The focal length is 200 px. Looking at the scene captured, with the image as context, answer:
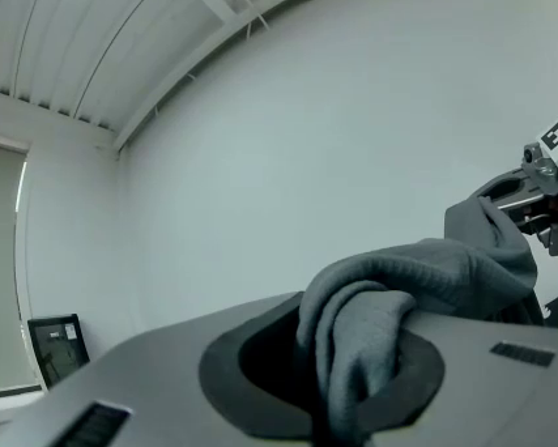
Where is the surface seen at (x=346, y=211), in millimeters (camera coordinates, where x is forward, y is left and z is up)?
(779, -278, 47)

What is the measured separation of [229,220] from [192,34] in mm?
1421

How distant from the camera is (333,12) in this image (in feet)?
2.419

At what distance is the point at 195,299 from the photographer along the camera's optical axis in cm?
127.9

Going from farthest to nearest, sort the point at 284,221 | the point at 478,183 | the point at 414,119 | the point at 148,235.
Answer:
the point at 148,235 > the point at 284,221 > the point at 414,119 > the point at 478,183

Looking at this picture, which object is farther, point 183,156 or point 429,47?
point 183,156

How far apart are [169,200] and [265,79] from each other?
3.580 ft

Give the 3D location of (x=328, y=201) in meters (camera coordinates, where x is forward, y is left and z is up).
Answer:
(0.818, -0.210, 0.089)

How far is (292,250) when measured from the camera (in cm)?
91.3

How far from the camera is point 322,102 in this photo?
0.814 meters

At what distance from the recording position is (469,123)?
1.642 ft

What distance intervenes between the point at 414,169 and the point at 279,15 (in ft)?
4.504

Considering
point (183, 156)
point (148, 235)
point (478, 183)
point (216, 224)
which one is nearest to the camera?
point (478, 183)

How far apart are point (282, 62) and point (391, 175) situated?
0.895m

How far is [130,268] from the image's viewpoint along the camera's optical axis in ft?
5.749

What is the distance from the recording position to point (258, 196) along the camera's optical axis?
3.295ft

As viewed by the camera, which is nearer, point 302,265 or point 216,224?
point 302,265

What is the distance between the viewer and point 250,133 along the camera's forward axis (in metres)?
1.027

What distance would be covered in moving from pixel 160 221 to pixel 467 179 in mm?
1893

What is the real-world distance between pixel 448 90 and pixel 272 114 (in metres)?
0.864

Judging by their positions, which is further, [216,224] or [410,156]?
[216,224]

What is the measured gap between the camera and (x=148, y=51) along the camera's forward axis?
1.084m

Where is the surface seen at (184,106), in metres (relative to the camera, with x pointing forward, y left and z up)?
(1.363, 0.783, 0.900)
